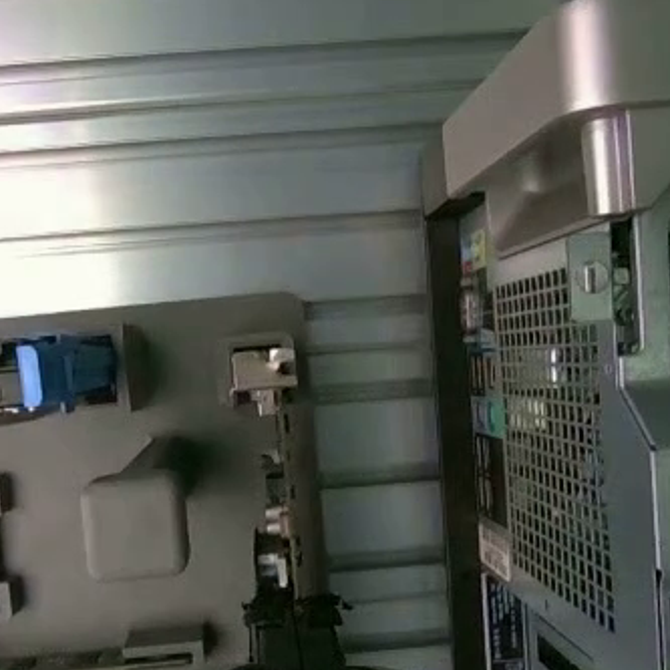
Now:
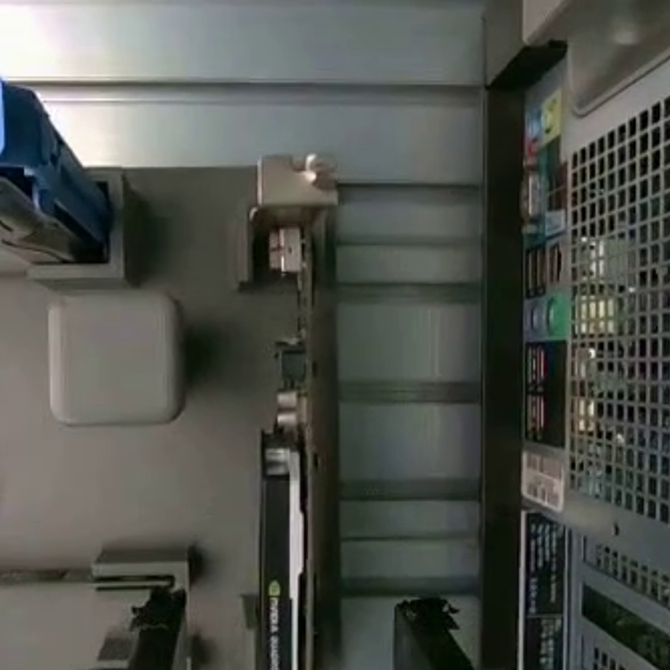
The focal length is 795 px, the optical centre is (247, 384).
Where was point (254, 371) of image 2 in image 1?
[246, 474]
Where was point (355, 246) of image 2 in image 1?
[326, 355]
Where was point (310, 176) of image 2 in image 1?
[275, 365]
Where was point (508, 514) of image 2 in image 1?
[469, 577]
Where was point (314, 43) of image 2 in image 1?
[277, 185]
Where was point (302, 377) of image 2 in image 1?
[284, 497]
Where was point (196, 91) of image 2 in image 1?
[179, 234]
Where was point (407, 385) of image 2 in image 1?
[378, 470]
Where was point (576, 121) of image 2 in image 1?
[496, 261]
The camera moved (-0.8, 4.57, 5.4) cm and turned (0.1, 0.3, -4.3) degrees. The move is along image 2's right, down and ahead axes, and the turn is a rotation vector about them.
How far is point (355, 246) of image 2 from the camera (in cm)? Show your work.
Same point in image 1: (326, 355)
Lens distortion: small
Without the rotation = (326, 355) rotated by (-0.1, -0.3, 4.3) degrees = (324, 362)
Shift in y = 362 - 246 = 116 px
Pixels from centre = 362 - 384 = -22 px
Depth = (focal length * move down - pixels from centre * move ahead) / shift = (795 * 4.57 - (-22) * 5.4) / 116 = (3633.15 - (-118.8)) / 116 = 3751.95 / 116 = 32.3 cm
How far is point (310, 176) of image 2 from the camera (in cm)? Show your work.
Same point in image 1: (275, 365)
Lens distortion: small
Without the rotation = (275, 365) rotated by (-0.1, -0.3, 4.3) degrees = (272, 368)
Shift in y = 368 - 176 = 192 px
Pixels from centre = 368 - 384 = -16 px
Depth = (focal length * move down - pixels from centre * move ahead) / shift = (795 * 4.57 - (-16) * 5.4) / 192 = (3633.15 - (-86.4)) / 192 = 3719.55 / 192 = 19.4 cm
